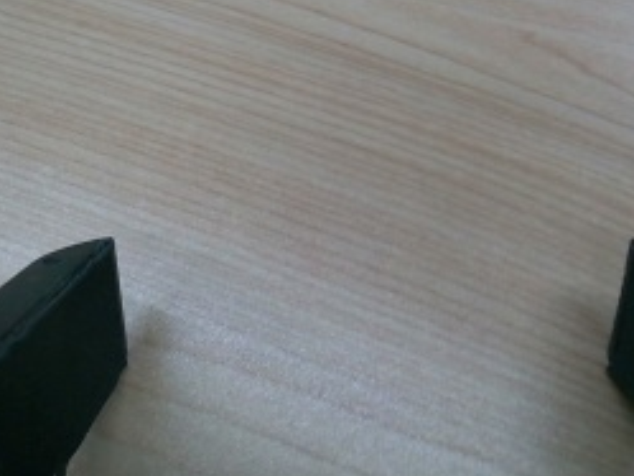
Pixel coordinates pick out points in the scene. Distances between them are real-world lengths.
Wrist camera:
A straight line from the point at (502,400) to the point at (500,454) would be 9 mm long.
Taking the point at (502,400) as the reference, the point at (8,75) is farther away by 34 mm.
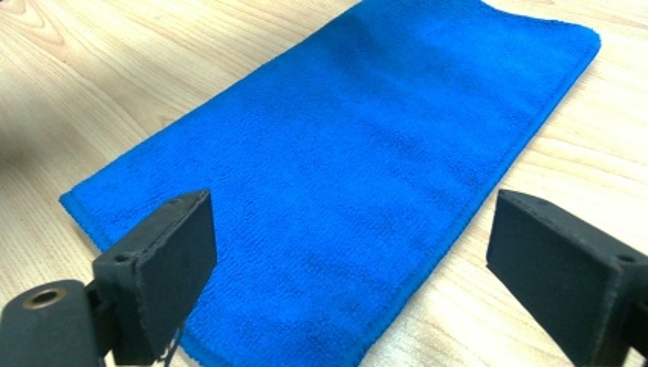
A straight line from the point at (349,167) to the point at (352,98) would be 53 mm long.
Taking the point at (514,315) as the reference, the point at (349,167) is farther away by 38 mm.
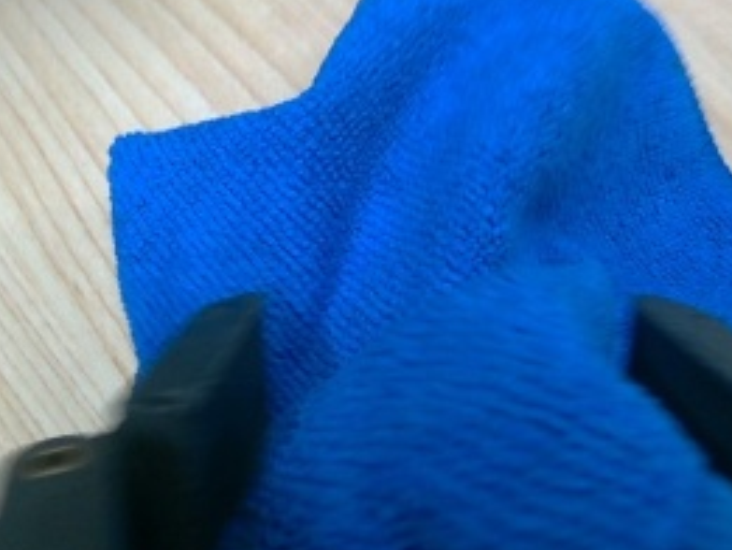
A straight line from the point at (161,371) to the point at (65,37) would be 151 mm long.
